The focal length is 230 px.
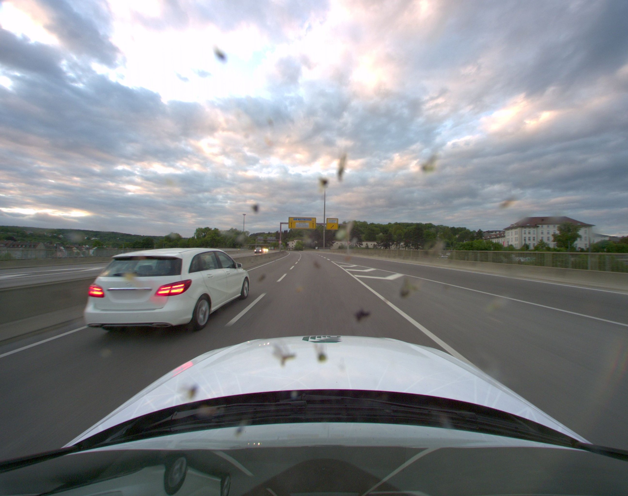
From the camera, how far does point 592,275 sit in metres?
8.99

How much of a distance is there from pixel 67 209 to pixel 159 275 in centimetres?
133

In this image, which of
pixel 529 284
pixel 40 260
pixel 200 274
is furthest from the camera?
pixel 529 284

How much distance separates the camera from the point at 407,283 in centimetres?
977

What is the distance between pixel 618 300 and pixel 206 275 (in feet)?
35.0

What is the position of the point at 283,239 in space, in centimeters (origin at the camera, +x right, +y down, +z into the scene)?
(-729, -145, 4908)

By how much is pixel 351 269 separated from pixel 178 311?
13005 mm

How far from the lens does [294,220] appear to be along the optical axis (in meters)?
49.1

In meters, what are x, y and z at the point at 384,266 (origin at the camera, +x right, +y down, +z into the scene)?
(5.09, 1.52, 18.19)

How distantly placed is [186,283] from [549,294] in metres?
10.2

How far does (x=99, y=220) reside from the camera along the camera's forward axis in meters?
3.06

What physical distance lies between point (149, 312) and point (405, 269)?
48.2 ft

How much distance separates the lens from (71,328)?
9.58 feet

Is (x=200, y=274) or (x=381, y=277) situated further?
(x=381, y=277)

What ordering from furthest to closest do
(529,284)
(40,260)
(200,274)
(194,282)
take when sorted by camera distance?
(529,284)
(40,260)
(200,274)
(194,282)

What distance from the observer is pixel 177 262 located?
4039 millimetres

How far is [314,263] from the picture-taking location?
2210 cm

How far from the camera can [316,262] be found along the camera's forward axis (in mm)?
24246

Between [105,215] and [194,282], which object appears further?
[194,282]

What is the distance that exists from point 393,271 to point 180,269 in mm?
12593

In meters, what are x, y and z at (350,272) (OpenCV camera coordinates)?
(1.92, 1.54, 13.92)

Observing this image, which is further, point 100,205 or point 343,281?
point 343,281

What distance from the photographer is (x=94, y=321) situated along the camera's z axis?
9.81 feet
